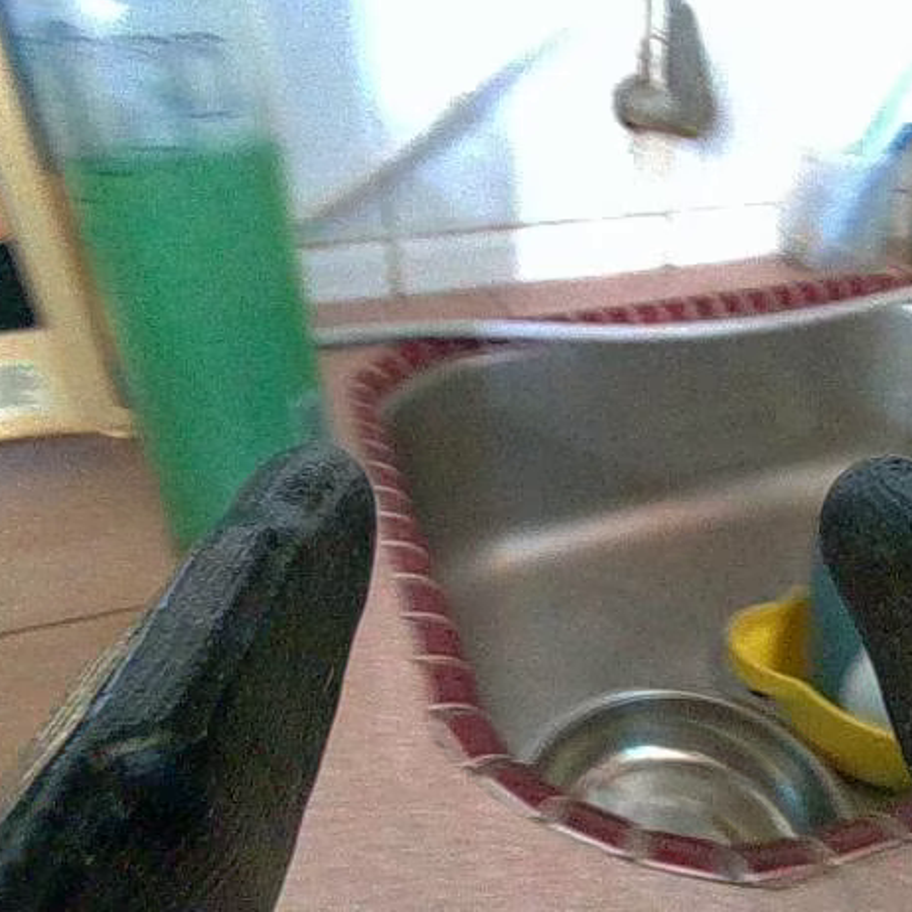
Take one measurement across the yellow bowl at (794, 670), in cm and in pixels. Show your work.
Real span ≈ 8.7 cm
Opposite edges: (756, 607), (861, 781)
Span in the image = √((861 - 756)² + (781 - 607)²) = 203 px
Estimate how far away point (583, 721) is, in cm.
37.9
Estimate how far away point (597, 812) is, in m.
0.186
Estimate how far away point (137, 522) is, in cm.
28.3
